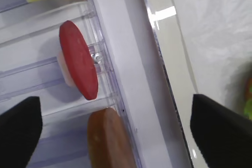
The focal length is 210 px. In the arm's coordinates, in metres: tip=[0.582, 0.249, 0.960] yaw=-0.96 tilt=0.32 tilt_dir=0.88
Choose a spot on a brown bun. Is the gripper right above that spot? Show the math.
Brown bun: at (108, 144)
Going straight down, the gripper lands at: (124, 76)
Offset right in the picture ≈ -0.011 m
Offset up in the picture ≈ -0.046 m
Picture right, in the arm's axes = (cos(yaw), sin(yaw)) = (cos(-0.96), sin(-0.96)) = (0.574, -0.819)
Picture up, in the arm's axes = (-sin(yaw), cos(yaw)) = (0.819, 0.574)
Move = offset right × picture right + offset up × picture up = -0.011 × (0.574, -0.819) + (-0.046) × (0.819, 0.574) = (-0.044, -0.017) m
New position = tip + move = (0.582, 0.249) + (-0.044, -0.017) = (0.538, 0.232) m
Length of the move = √((-0.044)² + (-0.017)²) = 0.047 m
Lined up (within 0.02 m)? 0.047 ≥ 0.02, so no
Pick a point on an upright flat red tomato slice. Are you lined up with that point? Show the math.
Upright flat red tomato slice: at (78, 65)
Going straight down, the gripper lands at: (124, 76)
Offset right in the picture ≈ -0.040 m
Offset up in the picture ≈ 0.020 m
Picture right, in the arm's axes = (cos(yaw), sin(yaw)) = (cos(-0.96), sin(-0.96)) = (0.574, -0.819)
Picture up, in the arm's axes = (-sin(yaw), cos(yaw)) = (0.819, 0.574)
Move = offset right × picture right + offset up × picture up = -0.040 × (0.574, -0.819) + 0.020 × (0.819, 0.574) = (-0.007, 0.044) m
New position = tip + move = (0.582, 0.249) + (-0.007, 0.044) = (0.575, 0.293) m
Length of the move = √((-0.007)² + 0.044²) = 0.045 m
Lined up (within 0.02 m)? 0.045 ≥ 0.02, so no
